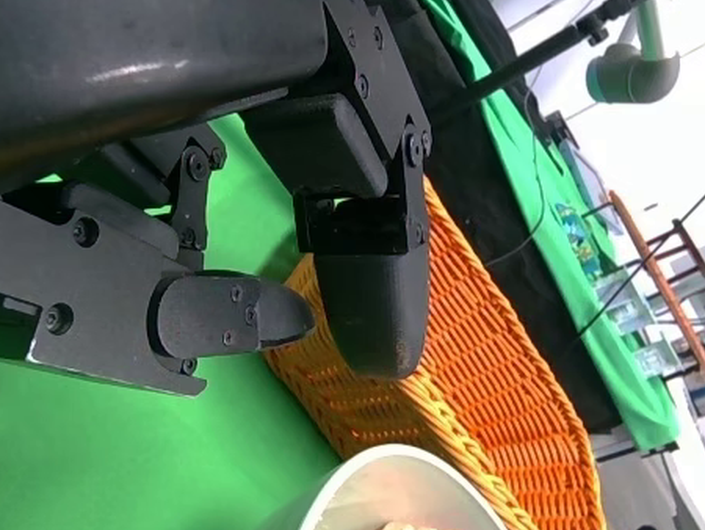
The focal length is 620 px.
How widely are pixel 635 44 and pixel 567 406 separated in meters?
1.057

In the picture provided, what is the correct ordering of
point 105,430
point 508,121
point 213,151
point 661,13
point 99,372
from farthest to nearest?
point 661,13 → point 508,121 → point 105,430 → point 213,151 → point 99,372

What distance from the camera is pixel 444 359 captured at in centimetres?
46.9

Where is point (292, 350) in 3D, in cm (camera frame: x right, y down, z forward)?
(-3.2, 4.5, 32.5)

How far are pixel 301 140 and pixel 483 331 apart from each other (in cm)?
37.2

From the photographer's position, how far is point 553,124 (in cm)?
149.5

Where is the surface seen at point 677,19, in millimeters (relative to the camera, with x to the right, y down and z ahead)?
(832, -628, 1543)

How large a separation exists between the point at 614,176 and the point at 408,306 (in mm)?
1761

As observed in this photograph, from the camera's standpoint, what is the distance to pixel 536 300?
91.7 centimetres

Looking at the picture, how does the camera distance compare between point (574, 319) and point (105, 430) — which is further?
point (574, 319)

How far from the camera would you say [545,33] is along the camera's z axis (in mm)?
1558

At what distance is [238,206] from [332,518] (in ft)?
0.657

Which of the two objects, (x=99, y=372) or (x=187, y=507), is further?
(x=187, y=507)

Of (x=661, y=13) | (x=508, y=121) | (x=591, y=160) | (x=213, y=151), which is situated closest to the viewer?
(x=213, y=151)

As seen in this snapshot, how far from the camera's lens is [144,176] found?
12.7 centimetres

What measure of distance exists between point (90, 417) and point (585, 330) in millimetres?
816

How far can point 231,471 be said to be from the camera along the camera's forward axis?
286mm

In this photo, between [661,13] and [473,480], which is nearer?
[473,480]

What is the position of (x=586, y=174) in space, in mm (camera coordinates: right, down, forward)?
(595, -230, 1556)

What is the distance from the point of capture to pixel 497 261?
35.24 inches

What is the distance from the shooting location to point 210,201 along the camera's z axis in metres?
0.360

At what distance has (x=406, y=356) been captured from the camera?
0.517ft

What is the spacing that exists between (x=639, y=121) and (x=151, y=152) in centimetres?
178.4
